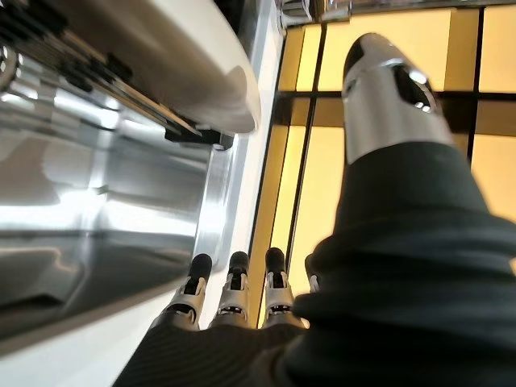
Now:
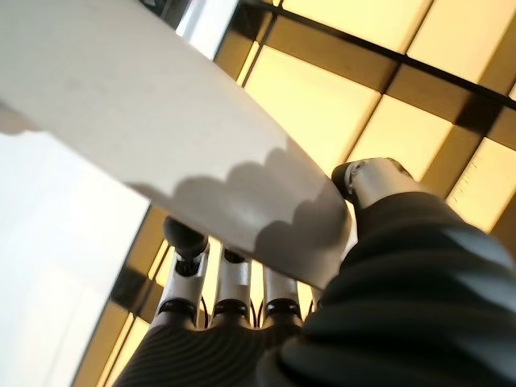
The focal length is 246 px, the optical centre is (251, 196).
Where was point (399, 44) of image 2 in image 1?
[461, 84]
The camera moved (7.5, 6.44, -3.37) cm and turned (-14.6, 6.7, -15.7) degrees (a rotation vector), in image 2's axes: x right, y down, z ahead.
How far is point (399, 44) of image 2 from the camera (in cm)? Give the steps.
Same point in image 1: (461, 84)
Lens distortion: small
Without the rotation = (461, 84) rotated by (14.6, -6.7, 15.7) degrees = (468, 78)
Shift in x = 468 - 399 = 69 px
Pixels from centre = 468 - 251 = 217 px
Depth = (focal length × move right - pixels from centre × move ahead) / shift = (246 × 7.5 - 217 × (-3.37)) / 69 = (1845 - (-731.29)) / 69 = 2576.29 / 69 = 37.3 cm
